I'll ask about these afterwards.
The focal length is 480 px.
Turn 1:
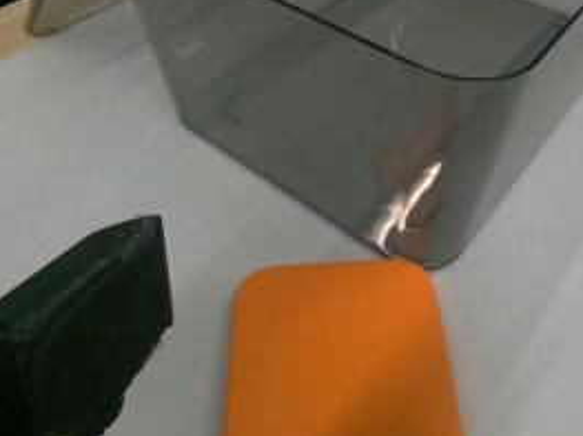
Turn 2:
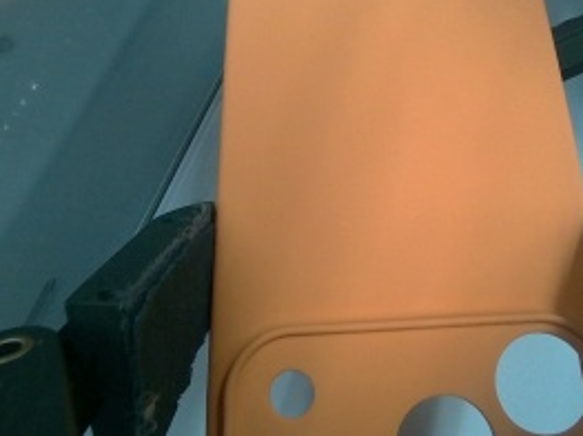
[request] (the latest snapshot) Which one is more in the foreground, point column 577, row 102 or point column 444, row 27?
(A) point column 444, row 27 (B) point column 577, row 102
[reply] A
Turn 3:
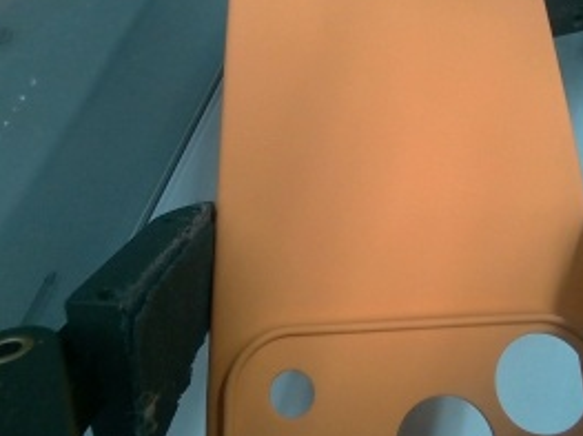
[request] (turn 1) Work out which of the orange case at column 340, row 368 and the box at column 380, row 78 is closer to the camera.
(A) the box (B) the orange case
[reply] A
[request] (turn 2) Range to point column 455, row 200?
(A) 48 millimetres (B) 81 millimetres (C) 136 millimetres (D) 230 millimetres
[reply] B
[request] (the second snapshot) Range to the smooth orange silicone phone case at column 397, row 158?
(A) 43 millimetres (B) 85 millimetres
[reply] B
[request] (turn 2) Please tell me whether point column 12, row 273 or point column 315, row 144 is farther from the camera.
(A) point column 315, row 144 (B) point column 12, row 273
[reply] B
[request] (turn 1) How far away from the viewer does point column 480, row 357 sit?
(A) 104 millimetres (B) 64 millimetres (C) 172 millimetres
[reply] C
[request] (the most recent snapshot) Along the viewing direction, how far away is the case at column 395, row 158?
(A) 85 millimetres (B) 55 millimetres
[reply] A
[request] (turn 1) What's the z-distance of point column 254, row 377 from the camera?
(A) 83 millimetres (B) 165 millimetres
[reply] B
